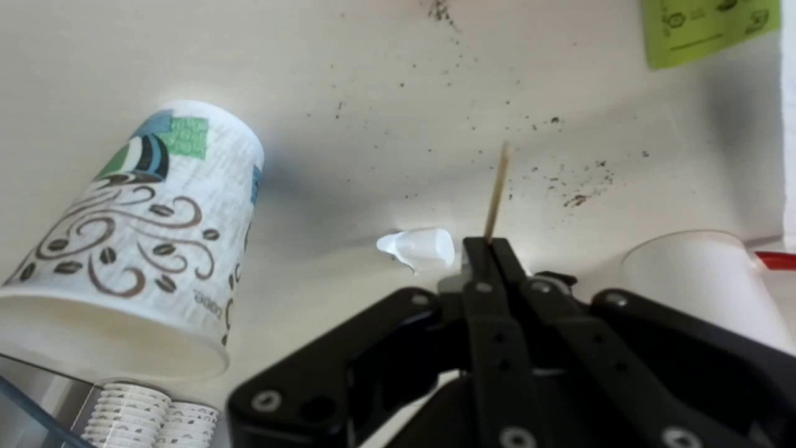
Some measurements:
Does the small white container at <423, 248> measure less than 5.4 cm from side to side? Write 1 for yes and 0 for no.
1

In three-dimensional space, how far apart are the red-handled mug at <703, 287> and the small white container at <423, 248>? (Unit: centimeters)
Approx. 16.7 cm

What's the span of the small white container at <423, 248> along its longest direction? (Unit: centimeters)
Approx. 4.2 cm

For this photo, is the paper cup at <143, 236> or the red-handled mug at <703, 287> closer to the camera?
The paper cup

